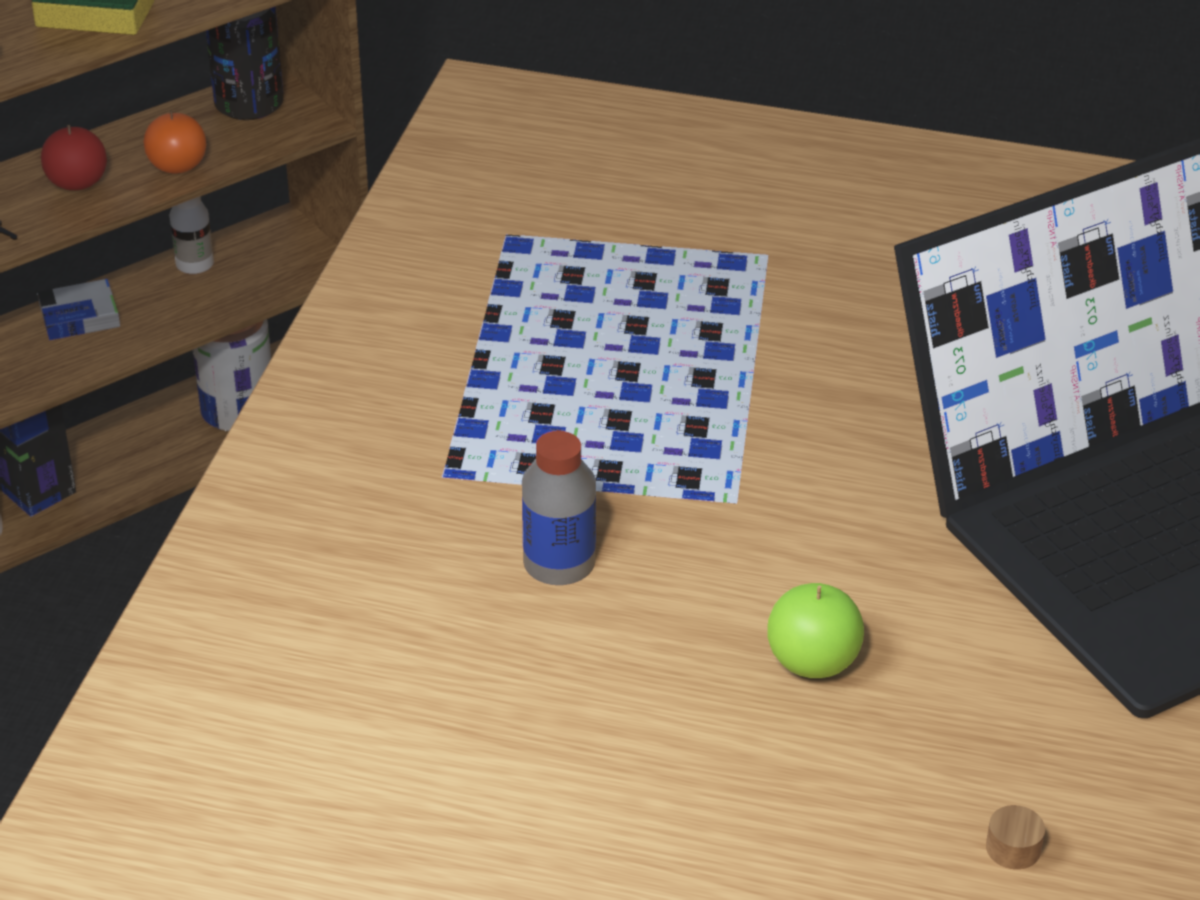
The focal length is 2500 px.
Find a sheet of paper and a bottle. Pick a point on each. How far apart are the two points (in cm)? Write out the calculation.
Sheet of paper: pixel (615, 365), depth ≈ 187.0 cm
Bottle: pixel (559, 512), depth ≈ 164.7 cm
Offset across the image ≈ 11.1 cm
Depth offset = 187.0 - 164.7 = 22.3 cm
Distance = √(offset across the image² + depth offset²) = √(11.1² + 22.3²) = 24.9 cm
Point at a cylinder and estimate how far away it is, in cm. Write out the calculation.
Location: (1015, 837)
Opposite edges: (1010, 868), (1020, 806)
Apparent size = √((1020 - 1010)² + (868 - 806)²) = 63 px
True size ≈ 3.8 cm
Distance = focal length × true size / apparent size = 2500 × 3.8 / 63 = 150.8 cm
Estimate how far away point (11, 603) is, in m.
2.72
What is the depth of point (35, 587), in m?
2.74
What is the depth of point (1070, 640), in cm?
163.8
